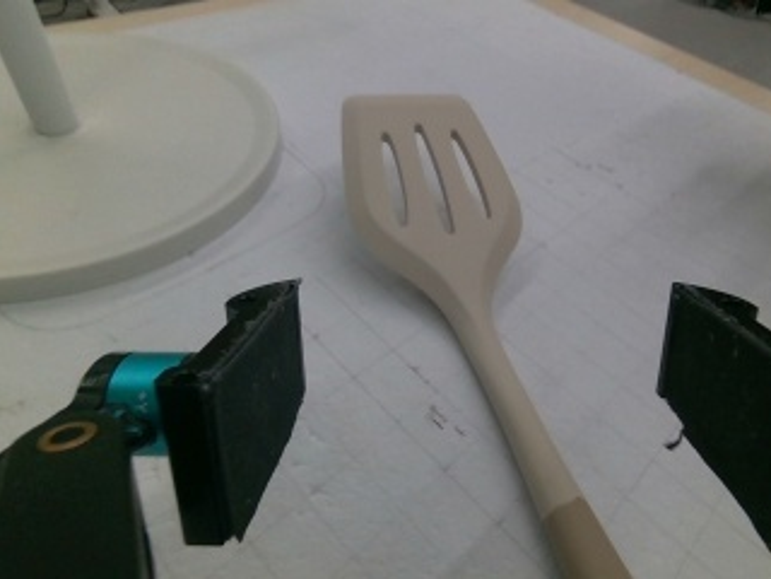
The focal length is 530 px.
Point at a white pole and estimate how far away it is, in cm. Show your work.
Position in the image: (20, 37)
Edge pixels: (11, 72), (52, 53)
Size in the image = √((52 − 11)² + (72 − 53)²) = 45 px
True size ≈ 1.9 cm
Distance from the camera = focal length × true size / size in the image = 530 × 1.9 / 45 = 22.4 cm
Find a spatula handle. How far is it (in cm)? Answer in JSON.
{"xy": [586, 553], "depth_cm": 15.2}
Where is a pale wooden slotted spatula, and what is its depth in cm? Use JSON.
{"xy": [439, 235], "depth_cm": 21.9}
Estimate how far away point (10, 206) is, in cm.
21.3
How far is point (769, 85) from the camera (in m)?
2.044
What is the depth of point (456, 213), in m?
0.226
